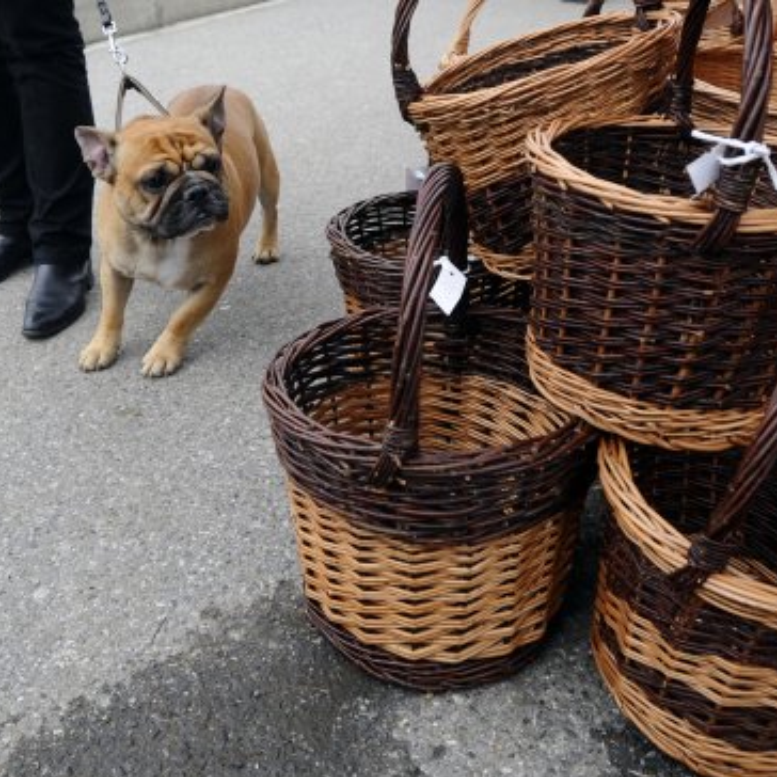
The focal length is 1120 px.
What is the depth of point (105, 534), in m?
1.242
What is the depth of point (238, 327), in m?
1.703
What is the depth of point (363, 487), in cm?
90.8
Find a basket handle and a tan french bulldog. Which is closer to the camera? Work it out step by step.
Basket handle: at (771, 432), depth ~ 79.8 cm
Tan french bulldog: at (178, 212), depth ~ 143.9 cm
Compare the depths: 79.8 < 143.9
Closer to the camera: basket handle
